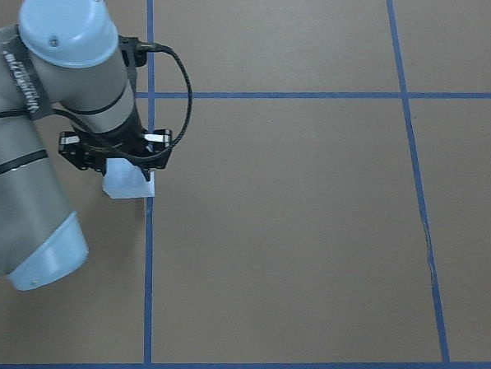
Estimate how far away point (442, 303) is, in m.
0.790
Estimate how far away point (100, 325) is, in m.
0.775
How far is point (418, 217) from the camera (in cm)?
83.2
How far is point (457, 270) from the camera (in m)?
0.804
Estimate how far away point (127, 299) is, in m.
0.790
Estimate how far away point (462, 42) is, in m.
0.939
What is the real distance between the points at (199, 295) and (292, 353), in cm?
14.4
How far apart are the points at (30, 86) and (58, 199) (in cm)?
10.3
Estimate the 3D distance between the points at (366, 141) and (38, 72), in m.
0.569
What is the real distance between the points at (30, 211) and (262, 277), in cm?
40.9
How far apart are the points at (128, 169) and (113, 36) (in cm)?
27.5
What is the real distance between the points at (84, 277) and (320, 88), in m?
0.464
